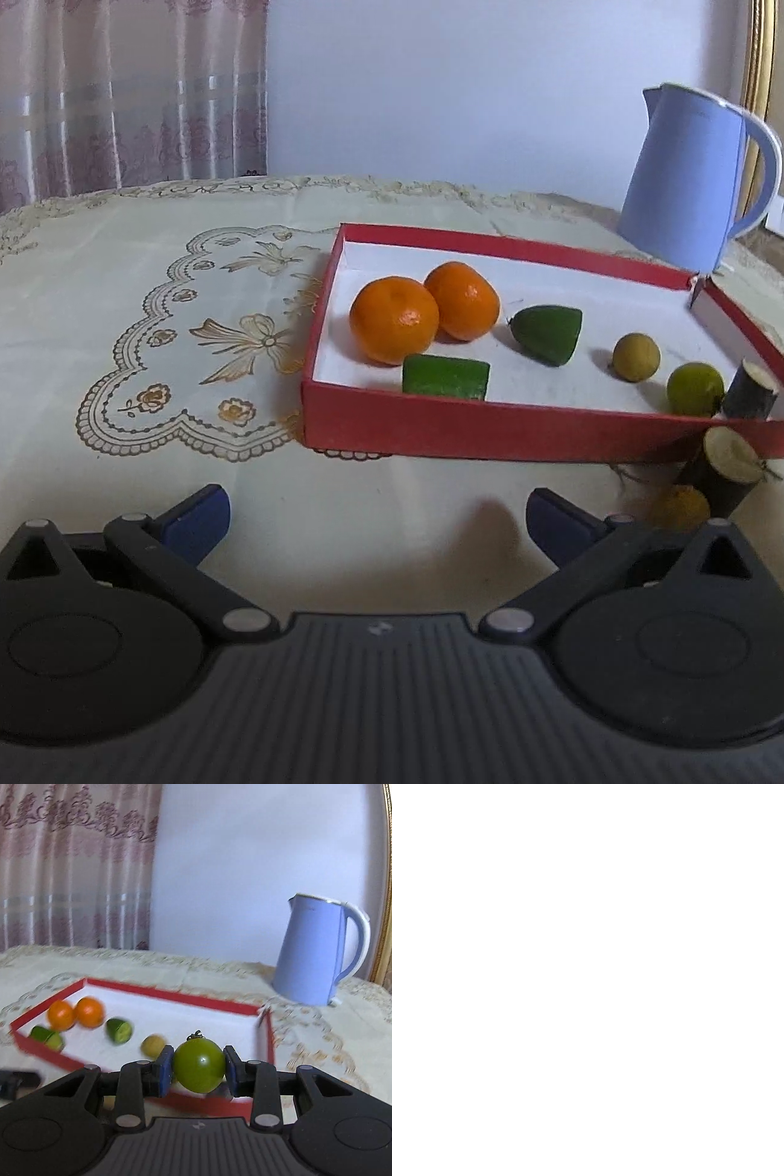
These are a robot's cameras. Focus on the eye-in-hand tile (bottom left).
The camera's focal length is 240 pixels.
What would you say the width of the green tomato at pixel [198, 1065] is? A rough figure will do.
about 3 cm
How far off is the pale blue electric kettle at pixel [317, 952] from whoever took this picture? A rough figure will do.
about 44 cm
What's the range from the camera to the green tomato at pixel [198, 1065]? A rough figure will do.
about 12 cm
